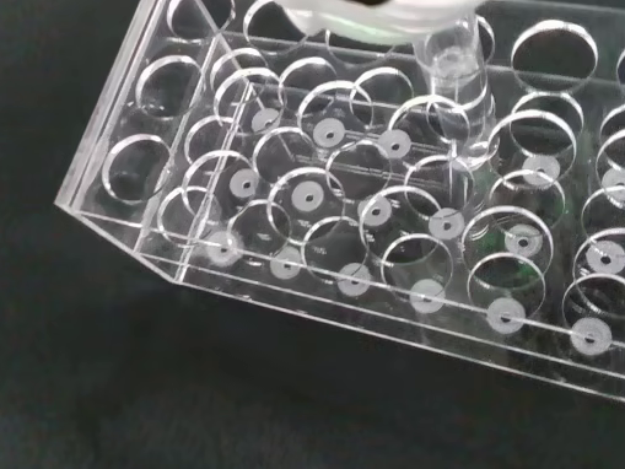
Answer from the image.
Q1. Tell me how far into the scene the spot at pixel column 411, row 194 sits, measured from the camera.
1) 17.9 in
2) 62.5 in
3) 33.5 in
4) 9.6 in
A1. 4)

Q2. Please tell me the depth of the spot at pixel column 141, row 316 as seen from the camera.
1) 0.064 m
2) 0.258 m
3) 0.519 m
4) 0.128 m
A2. 2)

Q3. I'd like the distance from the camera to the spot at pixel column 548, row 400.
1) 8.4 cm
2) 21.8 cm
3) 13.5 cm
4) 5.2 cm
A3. 2)

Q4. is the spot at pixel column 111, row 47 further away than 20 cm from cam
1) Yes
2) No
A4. 1)

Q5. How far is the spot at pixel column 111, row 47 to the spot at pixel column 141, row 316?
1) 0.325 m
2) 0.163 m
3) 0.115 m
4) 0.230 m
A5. 3)

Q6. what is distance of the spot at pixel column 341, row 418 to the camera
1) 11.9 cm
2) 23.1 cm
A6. 2)

